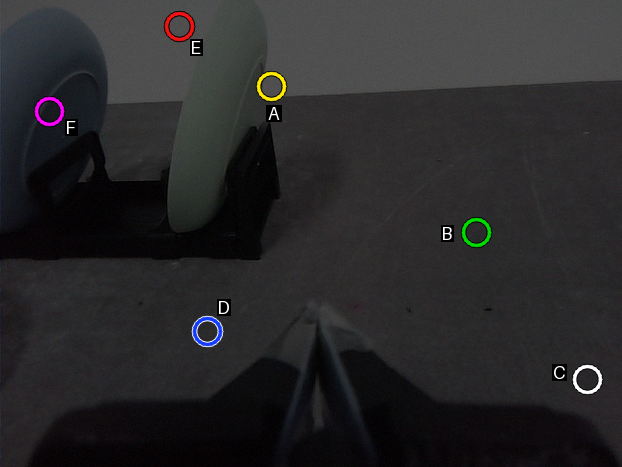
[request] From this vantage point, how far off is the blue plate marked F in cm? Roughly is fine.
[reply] It's roughly 34 centimetres from the lens.
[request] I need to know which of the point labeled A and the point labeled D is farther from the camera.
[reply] The more distant is the point labeled A.
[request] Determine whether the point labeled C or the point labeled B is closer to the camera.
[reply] Looks like the point labeled C.
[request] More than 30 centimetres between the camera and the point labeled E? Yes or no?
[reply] yes
